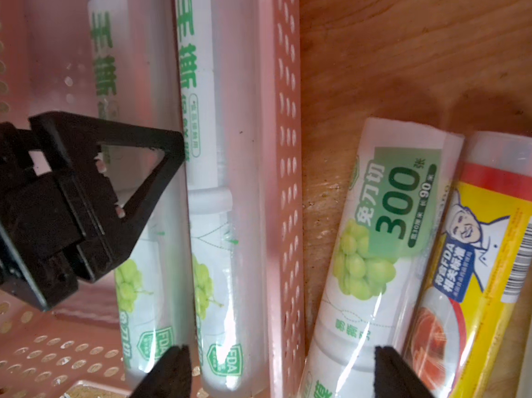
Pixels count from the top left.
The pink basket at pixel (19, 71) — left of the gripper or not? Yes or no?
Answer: Yes
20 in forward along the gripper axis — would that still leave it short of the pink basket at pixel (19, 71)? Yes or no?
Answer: No
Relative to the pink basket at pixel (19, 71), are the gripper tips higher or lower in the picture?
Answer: Lower
